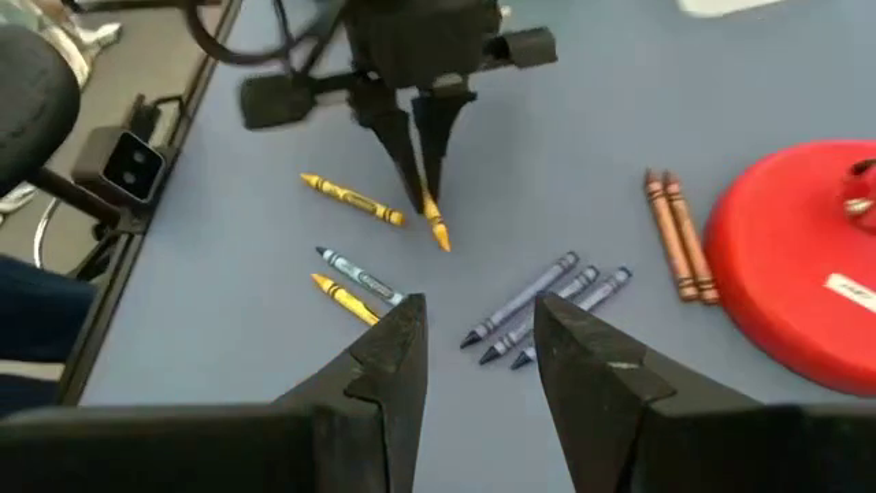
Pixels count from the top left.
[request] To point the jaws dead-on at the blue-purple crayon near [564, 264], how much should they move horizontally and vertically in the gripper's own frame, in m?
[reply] right: 0.067 and down: 0.051
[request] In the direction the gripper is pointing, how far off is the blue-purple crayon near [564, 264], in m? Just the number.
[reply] 0.159
